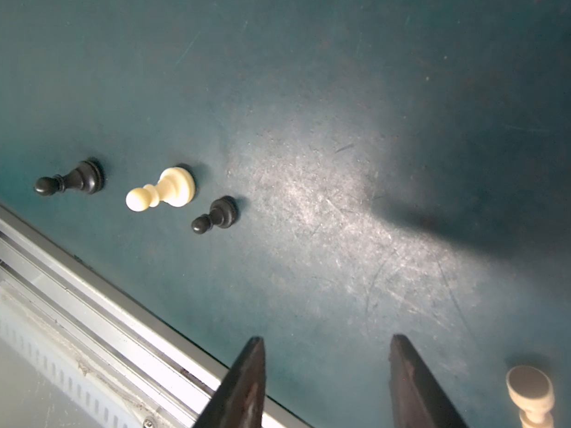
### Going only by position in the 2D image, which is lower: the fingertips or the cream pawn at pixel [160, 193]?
The fingertips

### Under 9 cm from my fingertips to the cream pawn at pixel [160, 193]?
Nope

